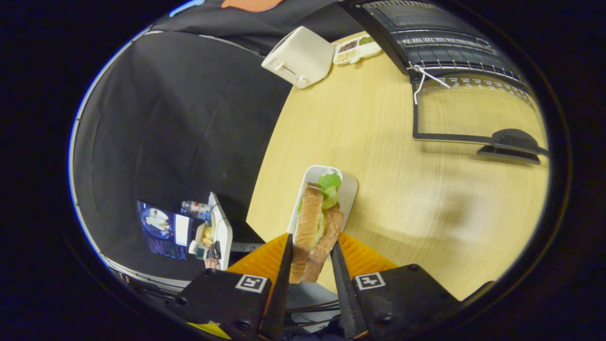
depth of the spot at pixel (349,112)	30.0 cm
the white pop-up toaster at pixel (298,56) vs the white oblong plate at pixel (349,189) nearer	The white oblong plate
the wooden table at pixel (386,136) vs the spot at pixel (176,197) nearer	The wooden table at pixel (386,136)
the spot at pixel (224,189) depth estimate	94.4 cm
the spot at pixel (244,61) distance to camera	61.9 cm
